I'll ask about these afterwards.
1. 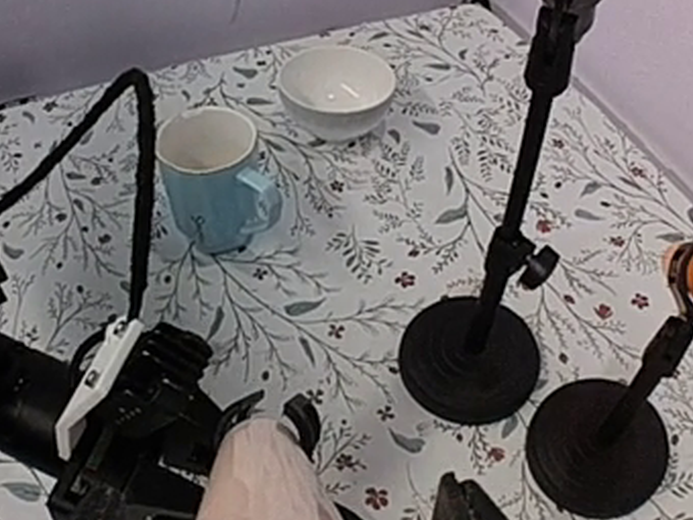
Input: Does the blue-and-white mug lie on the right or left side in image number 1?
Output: Left.
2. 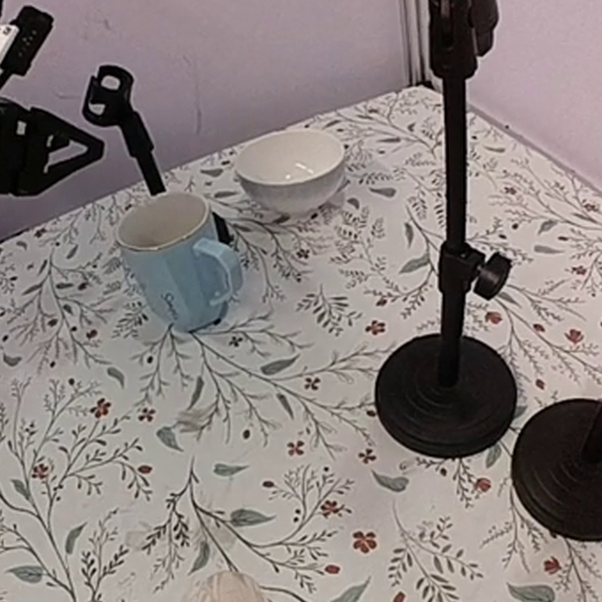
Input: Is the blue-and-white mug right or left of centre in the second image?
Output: Left.
